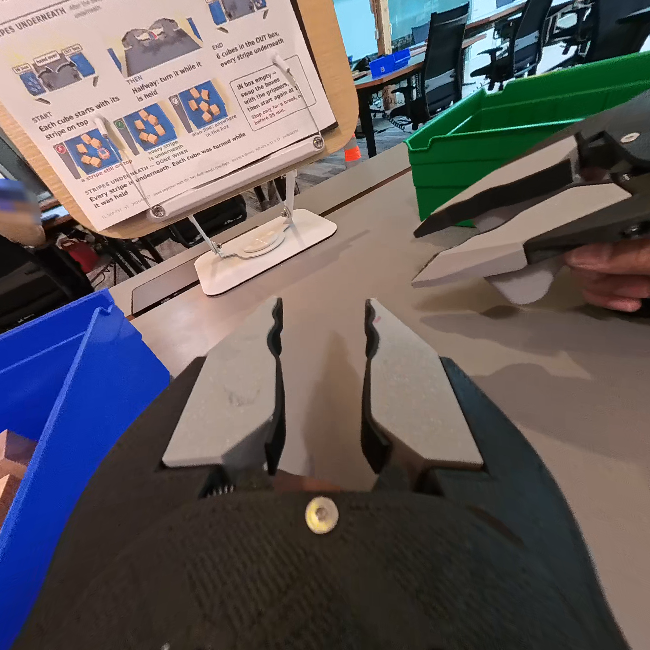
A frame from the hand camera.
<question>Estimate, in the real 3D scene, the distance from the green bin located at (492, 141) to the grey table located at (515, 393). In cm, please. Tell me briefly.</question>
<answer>About 22.8 cm apart.</answer>
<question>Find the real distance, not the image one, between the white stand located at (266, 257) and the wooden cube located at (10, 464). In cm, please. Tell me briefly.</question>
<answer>Straight line: 33.5 cm.</answer>
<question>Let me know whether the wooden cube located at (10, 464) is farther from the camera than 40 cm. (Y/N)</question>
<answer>N</answer>
